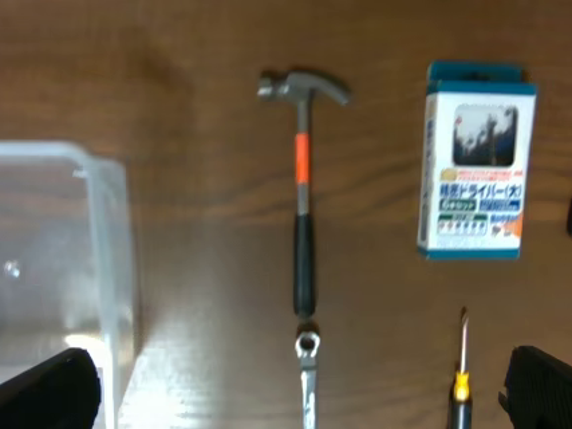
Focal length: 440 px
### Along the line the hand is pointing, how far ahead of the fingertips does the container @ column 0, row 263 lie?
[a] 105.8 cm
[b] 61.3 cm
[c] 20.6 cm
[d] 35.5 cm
[c]

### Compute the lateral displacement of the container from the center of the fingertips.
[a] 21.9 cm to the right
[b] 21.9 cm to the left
[b]

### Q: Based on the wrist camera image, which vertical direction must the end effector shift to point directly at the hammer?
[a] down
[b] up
[b]

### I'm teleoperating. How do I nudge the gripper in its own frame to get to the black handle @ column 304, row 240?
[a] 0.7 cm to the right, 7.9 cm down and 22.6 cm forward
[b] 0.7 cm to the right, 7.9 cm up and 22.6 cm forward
[a]

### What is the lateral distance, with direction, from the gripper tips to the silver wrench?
1.0 cm to the right

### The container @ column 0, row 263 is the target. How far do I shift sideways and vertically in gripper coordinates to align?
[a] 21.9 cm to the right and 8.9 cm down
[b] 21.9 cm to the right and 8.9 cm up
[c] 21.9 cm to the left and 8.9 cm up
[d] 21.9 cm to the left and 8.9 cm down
[d]

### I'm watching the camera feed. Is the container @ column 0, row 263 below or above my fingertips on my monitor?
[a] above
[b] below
[a]

